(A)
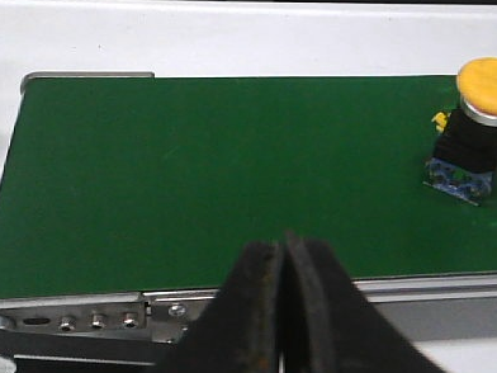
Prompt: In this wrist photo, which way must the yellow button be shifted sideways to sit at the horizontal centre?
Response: Left

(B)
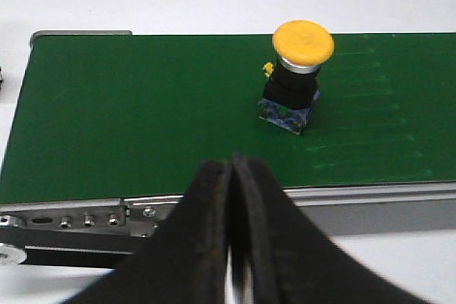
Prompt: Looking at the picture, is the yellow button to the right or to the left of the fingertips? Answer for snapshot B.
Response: Right

